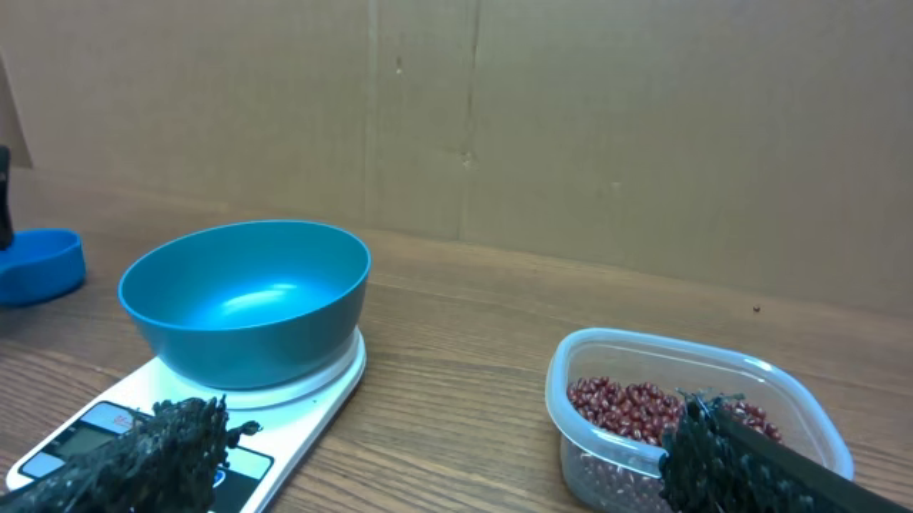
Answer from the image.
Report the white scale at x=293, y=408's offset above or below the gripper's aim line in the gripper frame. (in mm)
down 158 mm
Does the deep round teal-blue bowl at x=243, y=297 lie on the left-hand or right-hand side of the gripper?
left
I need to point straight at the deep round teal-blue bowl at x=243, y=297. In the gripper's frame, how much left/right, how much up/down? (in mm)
left 184 mm / down 130 mm
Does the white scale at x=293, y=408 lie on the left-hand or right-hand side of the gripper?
left
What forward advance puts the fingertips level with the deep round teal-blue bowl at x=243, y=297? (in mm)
277 mm
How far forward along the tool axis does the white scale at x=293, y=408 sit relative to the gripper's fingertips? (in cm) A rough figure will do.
17 cm
